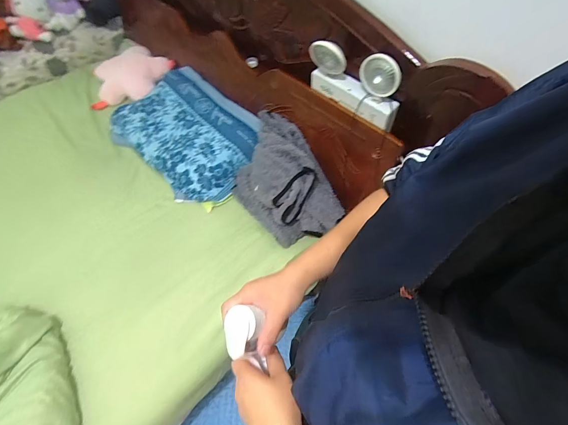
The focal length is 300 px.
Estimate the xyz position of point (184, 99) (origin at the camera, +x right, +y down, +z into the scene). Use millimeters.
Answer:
(-387, -439, 1163)

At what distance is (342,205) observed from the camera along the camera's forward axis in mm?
934

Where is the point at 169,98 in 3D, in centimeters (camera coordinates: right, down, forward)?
(-44.6, -44.7, 116.9)

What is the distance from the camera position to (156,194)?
1.023 metres

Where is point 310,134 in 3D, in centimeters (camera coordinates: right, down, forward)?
(8.4, -25.0, 95.5)

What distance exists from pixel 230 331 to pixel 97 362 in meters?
0.601

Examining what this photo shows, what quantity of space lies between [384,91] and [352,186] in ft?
0.928

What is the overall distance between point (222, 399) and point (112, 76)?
135.0cm

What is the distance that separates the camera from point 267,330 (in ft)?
1.206

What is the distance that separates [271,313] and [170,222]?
2.261ft

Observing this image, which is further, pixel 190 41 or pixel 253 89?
pixel 190 41

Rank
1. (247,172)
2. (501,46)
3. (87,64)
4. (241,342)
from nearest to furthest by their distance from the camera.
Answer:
1. (241,342)
2. (501,46)
3. (247,172)
4. (87,64)

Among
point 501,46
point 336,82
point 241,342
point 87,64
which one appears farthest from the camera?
point 87,64

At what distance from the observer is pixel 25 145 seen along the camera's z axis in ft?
3.527

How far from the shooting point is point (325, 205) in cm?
89.4

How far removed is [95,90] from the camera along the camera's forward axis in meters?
1.243

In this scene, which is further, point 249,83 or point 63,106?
point 63,106

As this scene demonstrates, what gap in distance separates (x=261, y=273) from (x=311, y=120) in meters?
0.494

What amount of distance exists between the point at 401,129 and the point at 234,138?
1.814 ft

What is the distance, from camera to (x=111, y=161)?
3.627 feet

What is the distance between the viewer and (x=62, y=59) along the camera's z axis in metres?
1.329

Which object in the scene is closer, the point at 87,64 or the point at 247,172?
the point at 247,172

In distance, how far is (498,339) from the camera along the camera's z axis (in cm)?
15.0
